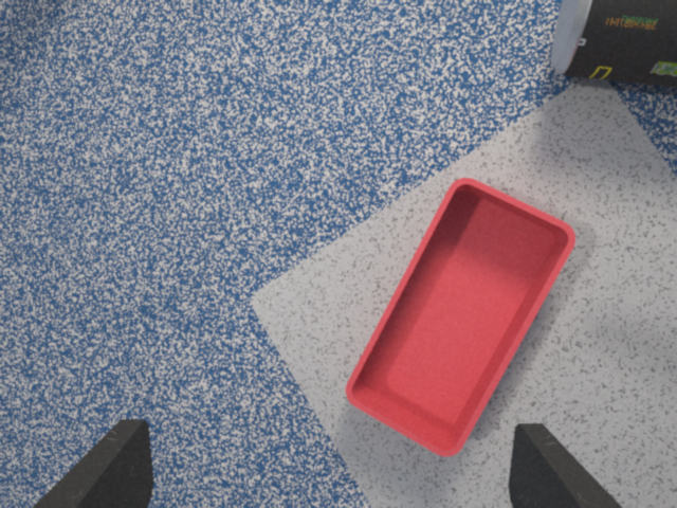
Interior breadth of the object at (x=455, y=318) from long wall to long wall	6.5 centimetres
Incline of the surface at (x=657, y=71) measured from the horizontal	74°
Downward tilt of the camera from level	79°
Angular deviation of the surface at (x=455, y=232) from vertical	90°
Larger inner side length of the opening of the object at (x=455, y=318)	13.8 centimetres
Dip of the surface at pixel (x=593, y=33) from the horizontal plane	43°
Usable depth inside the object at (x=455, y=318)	3.2 centimetres
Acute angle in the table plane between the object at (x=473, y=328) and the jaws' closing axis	64°
